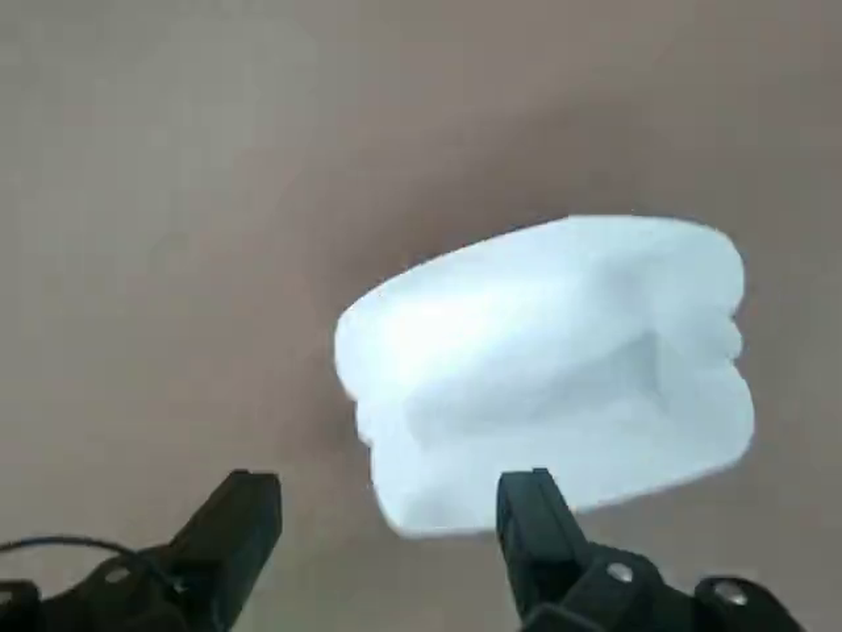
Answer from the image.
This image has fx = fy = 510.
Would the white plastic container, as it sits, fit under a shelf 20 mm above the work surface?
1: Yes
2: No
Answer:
2
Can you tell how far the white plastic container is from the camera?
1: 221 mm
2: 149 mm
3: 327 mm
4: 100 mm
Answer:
1
